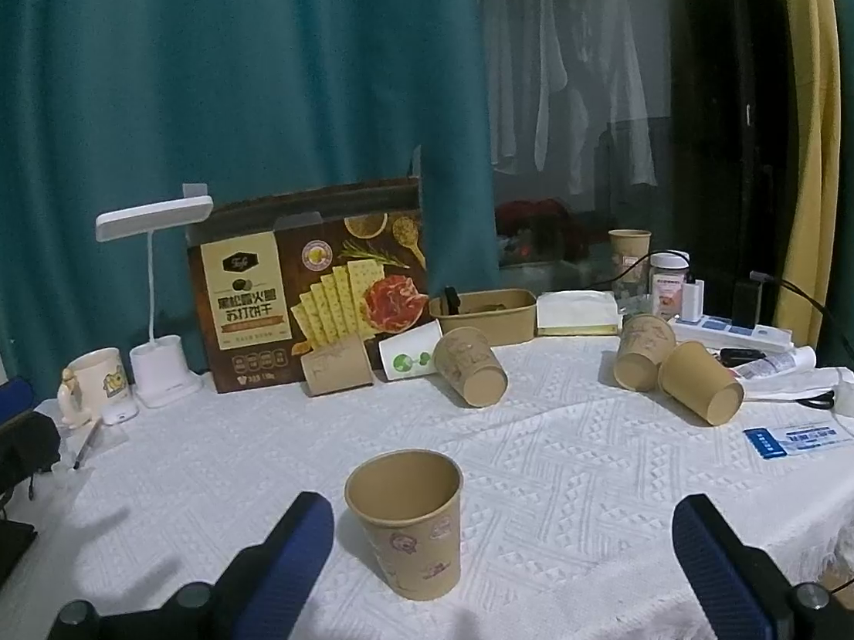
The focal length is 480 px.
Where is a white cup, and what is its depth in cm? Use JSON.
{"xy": [408, 352], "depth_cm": 62.6}
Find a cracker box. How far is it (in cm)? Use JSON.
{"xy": [289, 275], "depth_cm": 60.5}
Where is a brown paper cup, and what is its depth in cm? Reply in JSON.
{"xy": [404, 495], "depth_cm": 32.1}
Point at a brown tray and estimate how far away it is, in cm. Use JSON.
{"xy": [503, 313], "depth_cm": 72.4}
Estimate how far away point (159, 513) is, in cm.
37.6
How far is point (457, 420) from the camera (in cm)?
53.8
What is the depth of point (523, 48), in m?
1.048
